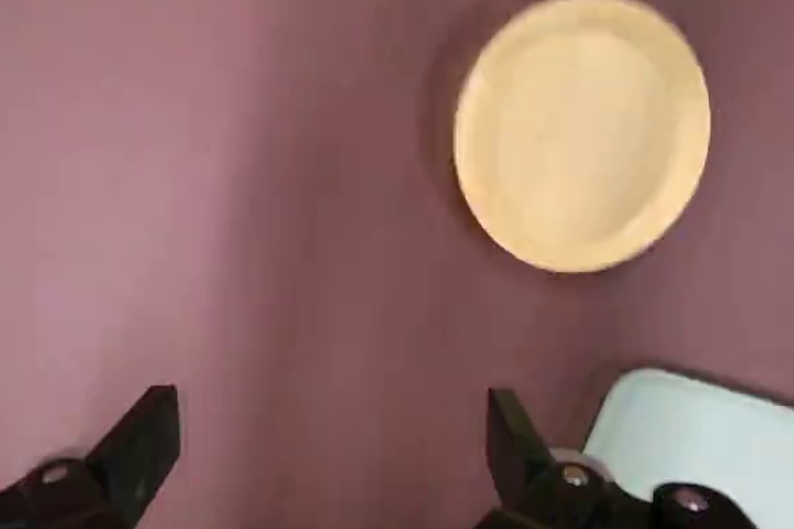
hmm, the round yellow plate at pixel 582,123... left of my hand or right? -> Right.
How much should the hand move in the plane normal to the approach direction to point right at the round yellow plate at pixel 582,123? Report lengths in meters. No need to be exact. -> Right: 0.16 m / up: 0.09 m.
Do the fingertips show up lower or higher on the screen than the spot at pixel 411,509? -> Higher.
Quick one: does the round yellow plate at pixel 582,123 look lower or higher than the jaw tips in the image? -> Higher.
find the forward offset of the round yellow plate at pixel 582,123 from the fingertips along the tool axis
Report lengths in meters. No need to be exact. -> 0.23 m.
